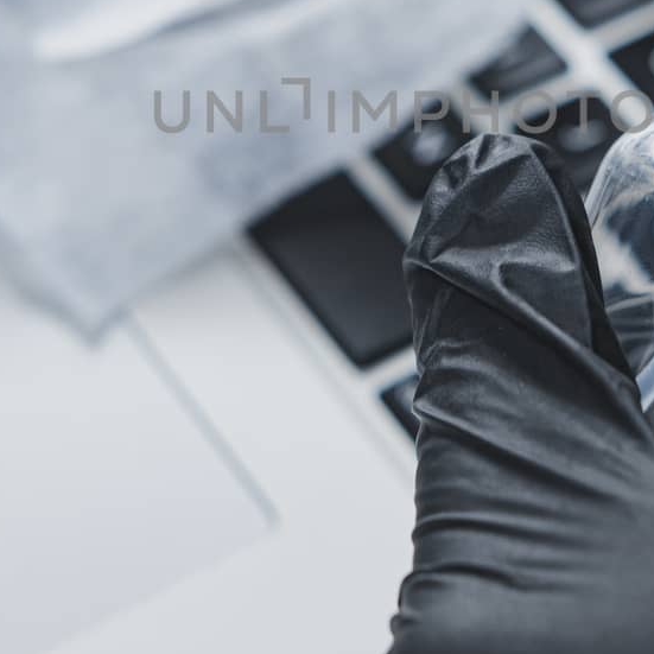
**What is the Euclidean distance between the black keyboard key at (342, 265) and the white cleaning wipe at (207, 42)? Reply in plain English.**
A straight line from the black keyboard key at (342, 265) to the white cleaning wipe at (207, 42) would be 4.3 centimeters long.

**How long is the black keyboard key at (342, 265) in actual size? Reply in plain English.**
Along its longest axis, the black keyboard key at (342, 265) measures 2.6 centimeters.

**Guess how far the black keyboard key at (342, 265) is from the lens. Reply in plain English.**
The distance between the lens and the black keyboard key at (342, 265) is 34.8 centimeters.

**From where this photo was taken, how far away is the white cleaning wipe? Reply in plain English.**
The depth of the white cleaning wipe is 36.6 centimeters.

